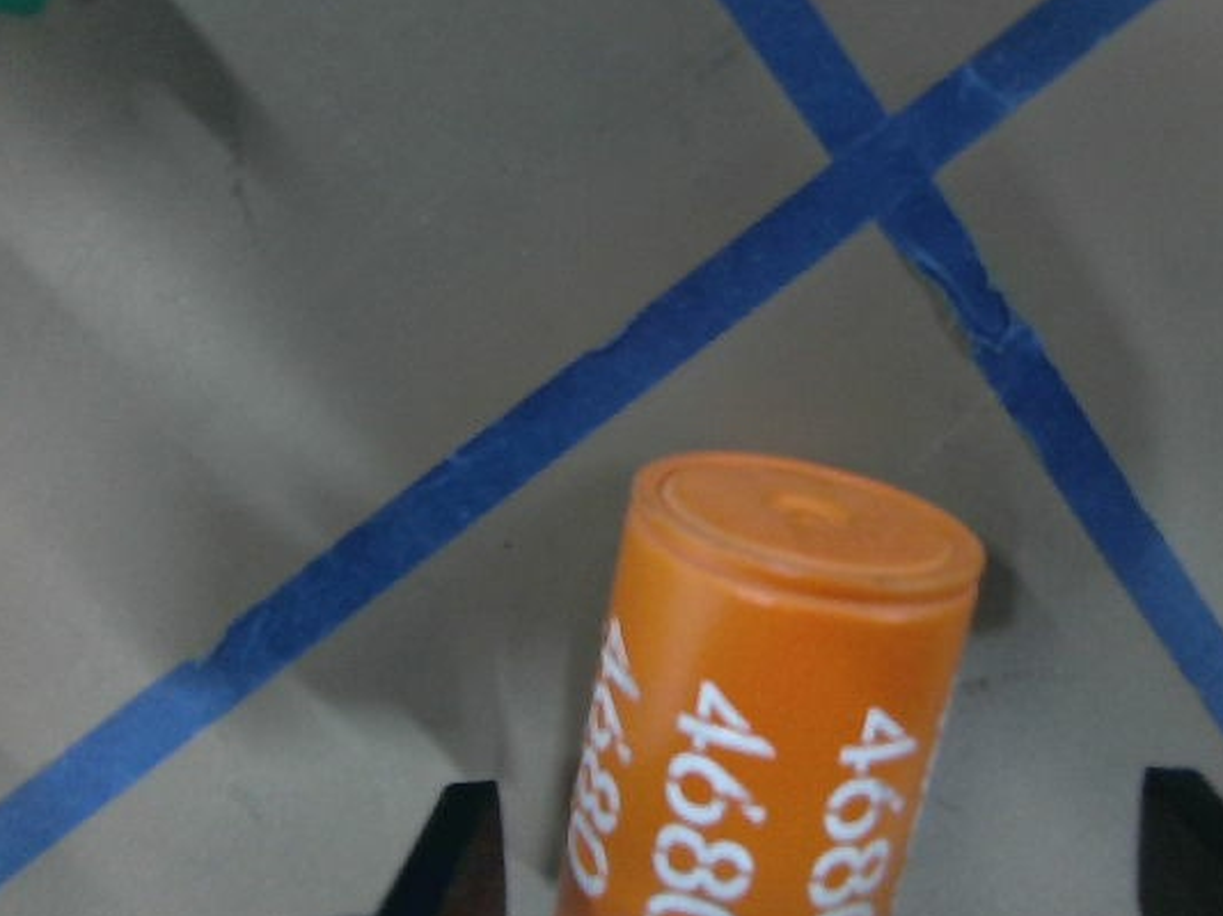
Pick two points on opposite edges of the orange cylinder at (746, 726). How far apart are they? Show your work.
Actual span ≈ 4.4 cm
Edges: (594, 697), (931, 763)
Apparent span = √((931 − 594)² + (763 − 697)²) = 343 px
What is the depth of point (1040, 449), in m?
0.166
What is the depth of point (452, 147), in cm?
14.2
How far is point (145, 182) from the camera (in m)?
0.138
